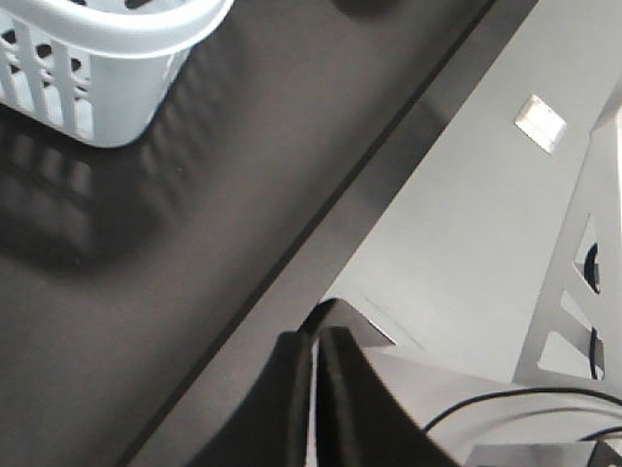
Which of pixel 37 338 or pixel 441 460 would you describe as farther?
pixel 37 338

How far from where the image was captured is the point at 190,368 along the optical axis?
326mm

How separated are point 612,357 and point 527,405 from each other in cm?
8.8

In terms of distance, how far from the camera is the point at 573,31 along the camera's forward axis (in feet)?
5.175

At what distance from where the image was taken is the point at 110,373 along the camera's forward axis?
31.2 centimetres

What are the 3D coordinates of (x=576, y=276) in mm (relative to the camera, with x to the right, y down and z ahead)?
(194, 32, 449)

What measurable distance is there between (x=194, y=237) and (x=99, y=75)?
0.374 ft

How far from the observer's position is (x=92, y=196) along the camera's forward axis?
1.121 feet

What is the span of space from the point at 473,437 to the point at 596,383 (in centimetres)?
12.0

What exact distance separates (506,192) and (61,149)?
1.189 m

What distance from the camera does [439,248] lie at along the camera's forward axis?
1284 millimetres

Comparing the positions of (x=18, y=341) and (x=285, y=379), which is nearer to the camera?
(x=285, y=379)

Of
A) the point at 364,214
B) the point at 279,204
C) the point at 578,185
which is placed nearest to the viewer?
the point at 364,214

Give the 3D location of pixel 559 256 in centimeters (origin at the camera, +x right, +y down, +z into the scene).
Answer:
(19.4, 1.8, 47.9)

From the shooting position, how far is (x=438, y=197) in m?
1.368

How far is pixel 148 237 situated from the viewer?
0.344 m

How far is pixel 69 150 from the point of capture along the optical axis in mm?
347

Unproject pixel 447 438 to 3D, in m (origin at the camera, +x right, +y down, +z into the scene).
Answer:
(0.119, 0.178, 0.536)

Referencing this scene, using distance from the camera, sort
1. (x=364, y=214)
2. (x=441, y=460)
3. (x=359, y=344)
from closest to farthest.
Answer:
1. (x=441, y=460)
2. (x=364, y=214)
3. (x=359, y=344)

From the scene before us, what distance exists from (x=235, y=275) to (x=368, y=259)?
3.007 ft

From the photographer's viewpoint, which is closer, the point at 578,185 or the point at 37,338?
the point at 37,338

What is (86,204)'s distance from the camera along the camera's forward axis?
13.34 inches

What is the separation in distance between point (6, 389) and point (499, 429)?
0.372 metres
